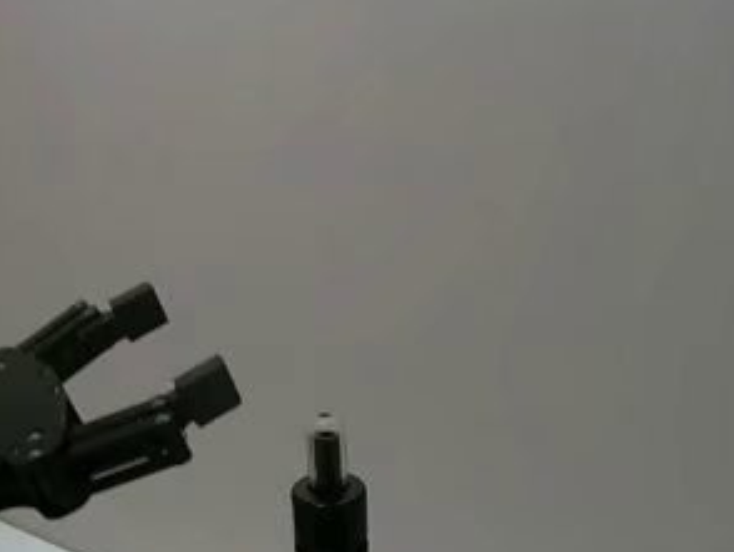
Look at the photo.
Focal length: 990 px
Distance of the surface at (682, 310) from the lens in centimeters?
about 42.7cm
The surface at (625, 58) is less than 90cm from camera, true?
yes
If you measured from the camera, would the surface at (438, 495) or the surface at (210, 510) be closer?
the surface at (438, 495)
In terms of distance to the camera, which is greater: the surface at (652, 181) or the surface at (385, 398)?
the surface at (385, 398)
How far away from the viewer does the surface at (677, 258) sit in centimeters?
about 42.2cm
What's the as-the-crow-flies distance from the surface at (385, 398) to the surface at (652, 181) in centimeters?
about 20.7cm
